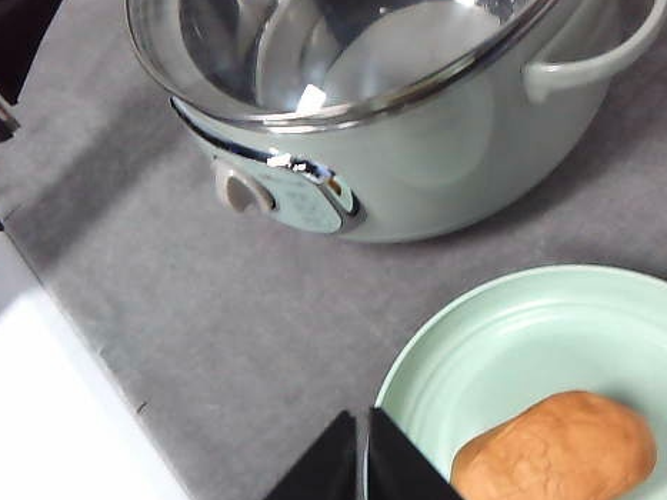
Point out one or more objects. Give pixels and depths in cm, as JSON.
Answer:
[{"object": "green plate", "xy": [604, 350], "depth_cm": 32.2}, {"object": "potato", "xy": [554, 462], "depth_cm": 26.2}]

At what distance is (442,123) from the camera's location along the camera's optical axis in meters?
0.282

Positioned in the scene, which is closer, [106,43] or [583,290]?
[583,290]

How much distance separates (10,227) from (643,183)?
18.07 inches

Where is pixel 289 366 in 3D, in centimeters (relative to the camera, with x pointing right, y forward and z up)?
(-2.7, 38.8, -7.1)

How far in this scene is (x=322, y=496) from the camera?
8.7 centimetres

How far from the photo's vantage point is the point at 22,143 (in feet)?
1.834

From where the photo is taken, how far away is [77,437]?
421 mm

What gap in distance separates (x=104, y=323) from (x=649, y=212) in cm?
35.3

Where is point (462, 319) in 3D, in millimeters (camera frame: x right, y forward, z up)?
(68, 339, -37)

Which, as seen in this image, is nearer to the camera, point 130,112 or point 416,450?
point 416,450

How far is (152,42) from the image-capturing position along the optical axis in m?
0.344

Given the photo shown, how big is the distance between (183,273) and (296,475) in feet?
1.196

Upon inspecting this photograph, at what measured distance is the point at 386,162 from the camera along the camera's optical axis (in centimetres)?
29.8

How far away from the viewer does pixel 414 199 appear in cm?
32.4

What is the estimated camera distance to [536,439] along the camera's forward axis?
0.881 feet

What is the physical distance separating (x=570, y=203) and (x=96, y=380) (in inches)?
12.68

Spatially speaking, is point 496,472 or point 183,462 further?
point 183,462
